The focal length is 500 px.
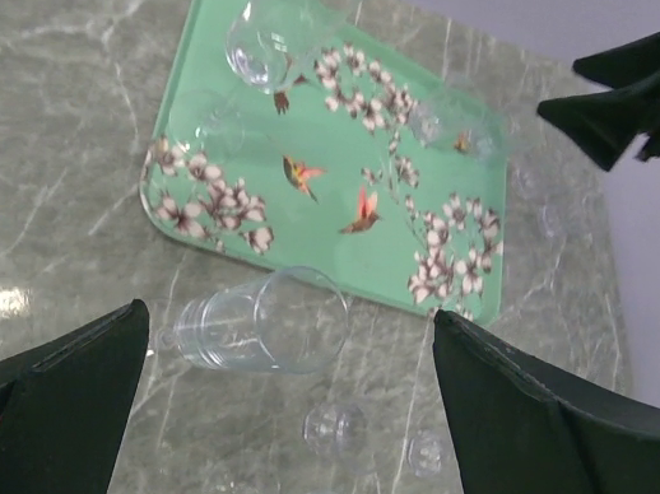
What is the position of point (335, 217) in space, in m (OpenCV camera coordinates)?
(0.006, -0.032, 0.533)

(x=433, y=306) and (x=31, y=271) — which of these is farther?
(x=433, y=306)

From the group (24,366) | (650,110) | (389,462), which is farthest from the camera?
(389,462)

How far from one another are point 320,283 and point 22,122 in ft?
0.969

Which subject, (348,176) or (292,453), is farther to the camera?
(348,176)

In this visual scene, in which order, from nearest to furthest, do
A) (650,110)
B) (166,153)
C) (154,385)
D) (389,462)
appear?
1. (650,110)
2. (154,385)
3. (166,153)
4. (389,462)

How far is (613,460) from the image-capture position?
62mm

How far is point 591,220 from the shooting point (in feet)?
2.676

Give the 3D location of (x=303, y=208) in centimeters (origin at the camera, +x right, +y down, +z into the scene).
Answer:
(-2.7, -4.0, 51.4)

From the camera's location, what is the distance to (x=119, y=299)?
404mm

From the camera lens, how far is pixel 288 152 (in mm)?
518

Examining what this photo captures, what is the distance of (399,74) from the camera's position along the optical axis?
0.631 m

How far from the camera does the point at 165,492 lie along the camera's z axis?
1.291 ft

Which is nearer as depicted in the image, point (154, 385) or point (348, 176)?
point (154, 385)

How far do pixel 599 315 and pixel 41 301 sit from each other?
75.5 cm

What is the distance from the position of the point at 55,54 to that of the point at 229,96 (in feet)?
0.513

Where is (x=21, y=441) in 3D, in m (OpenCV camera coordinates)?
(-0.054, 0.034, 0.083)

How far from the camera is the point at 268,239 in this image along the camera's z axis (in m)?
0.485

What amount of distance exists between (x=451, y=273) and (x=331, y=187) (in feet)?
0.621

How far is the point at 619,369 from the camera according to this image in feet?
2.558

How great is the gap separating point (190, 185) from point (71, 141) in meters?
0.104

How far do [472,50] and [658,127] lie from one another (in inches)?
16.34

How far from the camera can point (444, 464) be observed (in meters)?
0.554
